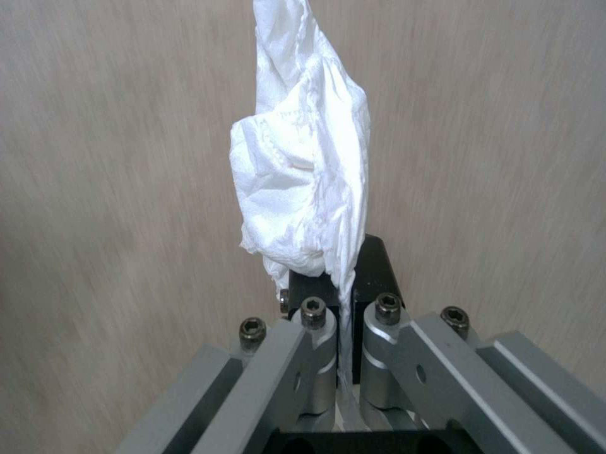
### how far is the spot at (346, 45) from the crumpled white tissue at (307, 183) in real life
212 mm

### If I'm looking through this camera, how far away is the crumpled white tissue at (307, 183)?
126 mm

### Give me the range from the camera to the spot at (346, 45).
296 mm

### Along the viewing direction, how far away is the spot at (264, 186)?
130 mm

